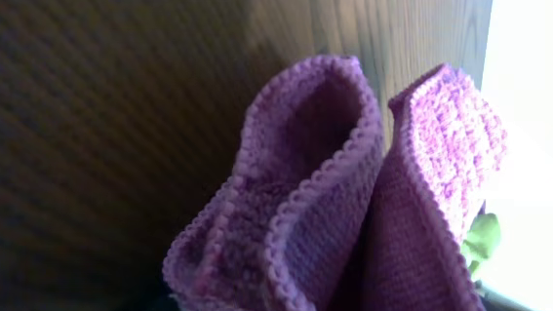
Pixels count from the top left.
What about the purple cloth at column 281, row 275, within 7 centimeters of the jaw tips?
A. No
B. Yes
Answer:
B
